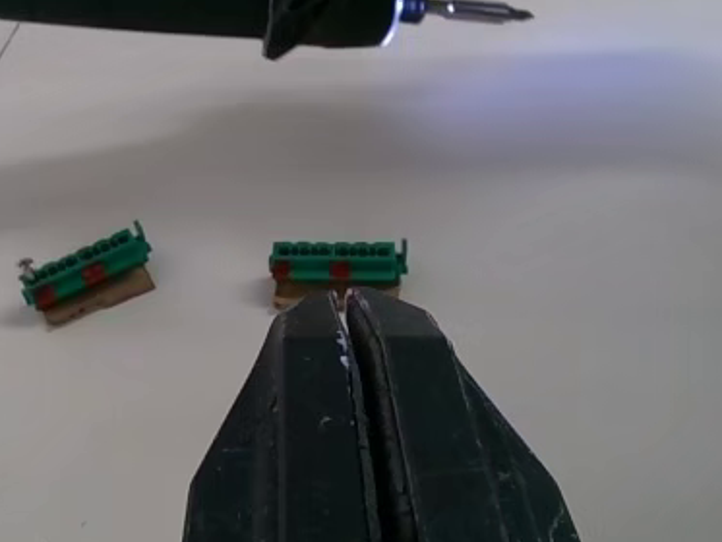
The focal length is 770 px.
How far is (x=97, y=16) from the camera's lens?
0.782 ft

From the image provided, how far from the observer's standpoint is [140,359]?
236mm

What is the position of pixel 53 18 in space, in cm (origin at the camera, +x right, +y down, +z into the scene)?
(-10.0, -8.3, 23.7)

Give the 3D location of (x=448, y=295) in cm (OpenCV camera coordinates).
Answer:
(2.7, 0.8, 25.2)

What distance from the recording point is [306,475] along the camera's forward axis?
0.204 feet

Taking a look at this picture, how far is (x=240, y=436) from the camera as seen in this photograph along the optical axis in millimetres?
66

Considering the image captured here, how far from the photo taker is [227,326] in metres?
0.244

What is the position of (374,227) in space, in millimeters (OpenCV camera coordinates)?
(4, -15, 268)

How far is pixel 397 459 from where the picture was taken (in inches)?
2.53

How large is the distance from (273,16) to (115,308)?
0.110 meters

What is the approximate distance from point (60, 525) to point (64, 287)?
8.0cm

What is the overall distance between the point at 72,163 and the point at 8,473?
0.452 ft

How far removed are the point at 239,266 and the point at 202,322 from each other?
2.5cm

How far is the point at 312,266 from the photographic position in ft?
0.785

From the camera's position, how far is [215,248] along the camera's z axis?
0.264 meters

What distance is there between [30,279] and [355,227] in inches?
4.37

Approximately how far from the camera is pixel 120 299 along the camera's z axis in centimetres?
24.9
